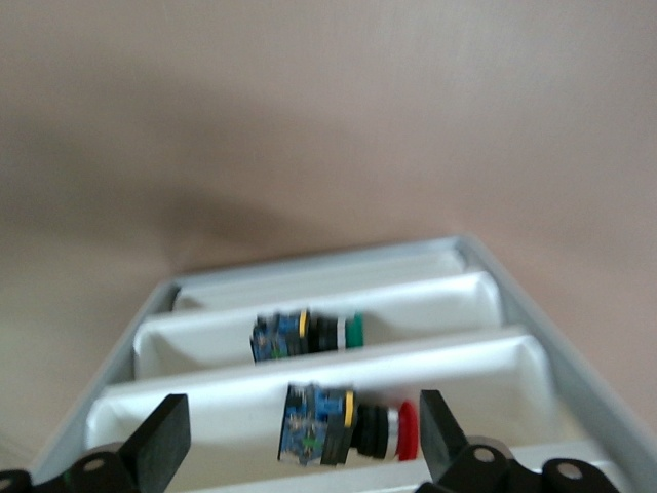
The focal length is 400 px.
**Question:** What's the camera depth reading for the green button at (305, 334)?
**Answer:** 27.1 cm

**Question:** How far away from the viewer does the red button at (349, 422) sit?
**Answer:** 21.6 cm

**Question:** Seen from the camera, which is farther off, the point at (370, 263) or the point at (301, 20)?
**Answer:** The point at (370, 263)

**Question:** What's the distance to the point at (274, 396) from the camera position?
**Answer:** 23.8 cm

**Question:** What's the camera depth reading for the point at (342, 215)?
**Answer:** 35.2 cm

**Question:** Find the depth of the point at (281, 443).
**Answer:** 21.9 cm

